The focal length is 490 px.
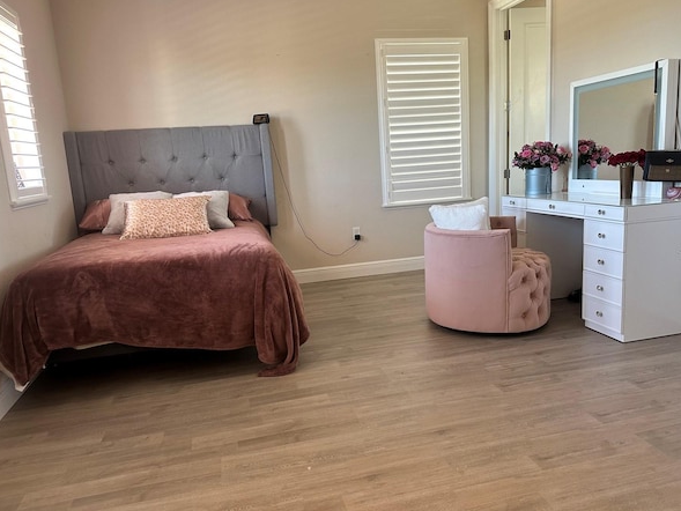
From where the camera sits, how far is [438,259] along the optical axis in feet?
10.2

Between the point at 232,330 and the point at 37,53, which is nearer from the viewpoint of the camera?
the point at 232,330

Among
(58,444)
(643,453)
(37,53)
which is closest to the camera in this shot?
(643,453)

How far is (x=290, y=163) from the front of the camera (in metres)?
4.54

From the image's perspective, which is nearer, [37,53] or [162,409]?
[162,409]

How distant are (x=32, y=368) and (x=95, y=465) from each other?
81 centimetres

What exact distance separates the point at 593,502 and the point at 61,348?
2493 millimetres

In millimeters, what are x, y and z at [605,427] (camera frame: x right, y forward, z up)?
(1077, 1995, -698)

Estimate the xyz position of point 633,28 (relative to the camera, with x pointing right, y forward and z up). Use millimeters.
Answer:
(1898, 3161, 1474)

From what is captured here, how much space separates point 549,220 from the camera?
3.66 metres

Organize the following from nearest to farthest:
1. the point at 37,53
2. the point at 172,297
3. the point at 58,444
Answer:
the point at 58,444 < the point at 172,297 < the point at 37,53

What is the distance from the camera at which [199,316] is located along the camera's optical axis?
2627mm

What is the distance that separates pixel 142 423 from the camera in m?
2.29

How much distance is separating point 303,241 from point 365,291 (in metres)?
0.83

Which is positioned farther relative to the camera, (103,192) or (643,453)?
(103,192)

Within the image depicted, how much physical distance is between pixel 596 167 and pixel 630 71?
2.28 ft

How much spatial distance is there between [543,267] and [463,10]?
2908 mm

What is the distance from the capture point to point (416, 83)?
15.3 ft

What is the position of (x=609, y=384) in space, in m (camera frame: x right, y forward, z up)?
(1.29, 2.35, -0.62)

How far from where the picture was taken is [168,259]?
103 inches

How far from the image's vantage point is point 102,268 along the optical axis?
256cm

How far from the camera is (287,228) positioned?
4630 mm

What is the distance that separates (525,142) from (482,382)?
3.04 meters
